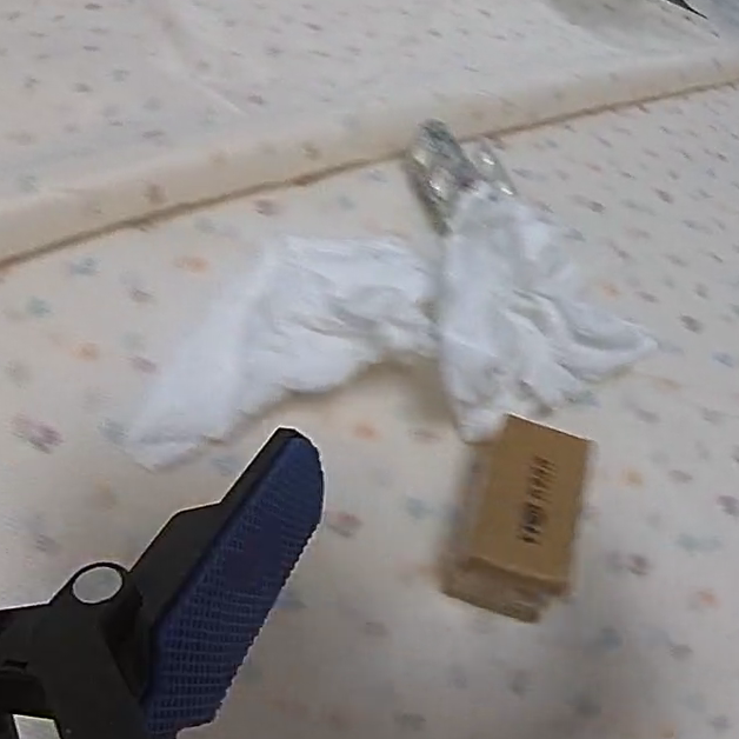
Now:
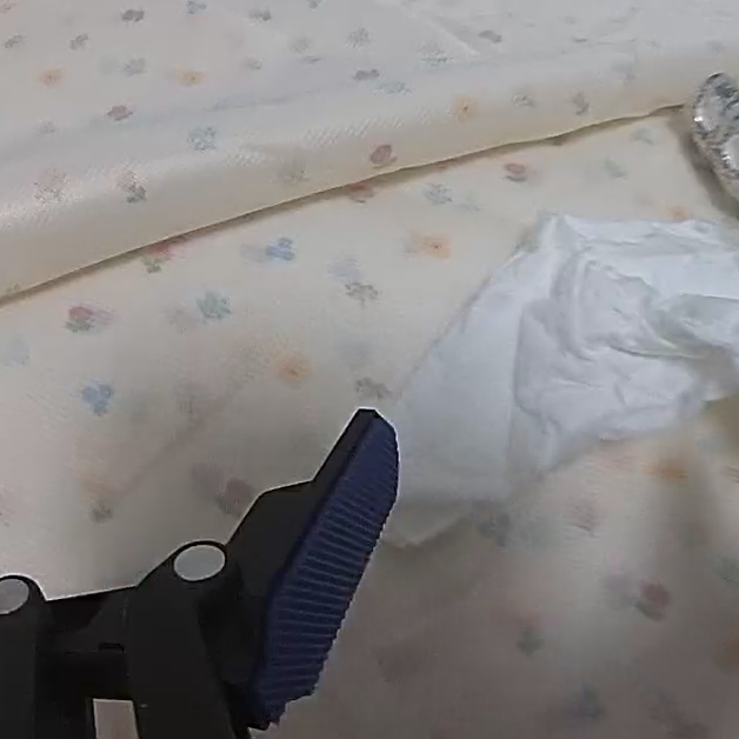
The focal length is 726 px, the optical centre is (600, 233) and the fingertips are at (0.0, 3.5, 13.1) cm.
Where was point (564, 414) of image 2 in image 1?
[266, 374]
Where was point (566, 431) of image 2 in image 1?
[267, 385]
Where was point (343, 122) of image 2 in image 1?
[126, 171]
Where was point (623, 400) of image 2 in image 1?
[307, 363]
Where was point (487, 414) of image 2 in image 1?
[217, 377]
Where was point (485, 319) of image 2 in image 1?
[222, 312]
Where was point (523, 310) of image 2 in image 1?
[247, 303]
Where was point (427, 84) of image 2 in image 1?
[191, 140]
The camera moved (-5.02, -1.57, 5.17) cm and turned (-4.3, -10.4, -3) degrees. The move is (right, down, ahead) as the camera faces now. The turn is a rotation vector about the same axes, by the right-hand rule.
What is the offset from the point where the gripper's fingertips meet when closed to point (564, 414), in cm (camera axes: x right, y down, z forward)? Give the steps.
In image 1: (266, 374)
Lens distortion: too large to triangulate
Depth by eye ≈ 13.9 cm
Right of the camera = (x − centre x) × depth / focal length = (564 − 600) × 13.9 / 726 = -0.7 cm
Down from the camera = (y − centre y) × depth / focal length = (414 − 233) × 13.9 / 726 = 3.5 cm
From the fingertips = (right, down, depth) − fingertips = (-0.7, 3.5, 13.9) − (0.0, 3.5, 13.1) = (-0.7, 0.0, 0.8) cm
If I closed now, would that point be between the fingertips? maybe
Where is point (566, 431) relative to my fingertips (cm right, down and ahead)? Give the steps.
In image 1: (267, 385)
Lens distortion: too large to triangulate
Depth by eye ≈ 13.9 cm
Right of the camera = (x − centre x) × depth / focal length = (566 − 600) × 13.9 / 726 = -0.7 cm
Down from the camera = (y − centre y) × depth / focal length = (431 − 233) × 13.9 / 726 = 3.8 cm
From the fingertips = (right, down, depth) − fingertips = (-0.7, 3.8, 13.9) − (0.0, 3.5, 13.1) = (-0.7, 0.3, 0.8) cm
If I closed now, would that point be between the fingertips? maybe
